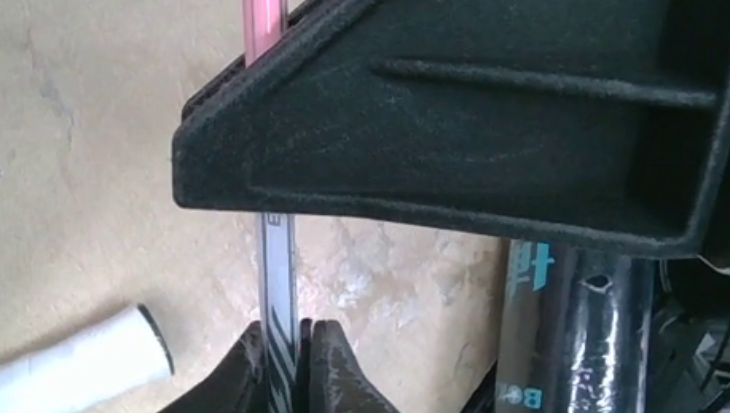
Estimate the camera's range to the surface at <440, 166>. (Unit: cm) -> Close to 11.0cm.
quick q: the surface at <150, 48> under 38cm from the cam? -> yes
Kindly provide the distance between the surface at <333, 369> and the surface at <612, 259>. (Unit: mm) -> About 220mm.
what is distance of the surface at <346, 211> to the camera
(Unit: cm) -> It's roughly 11.0cm from the lens.
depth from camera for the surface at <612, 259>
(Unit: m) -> Its depth is about 0.303m.
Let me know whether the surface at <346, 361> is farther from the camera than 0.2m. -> no
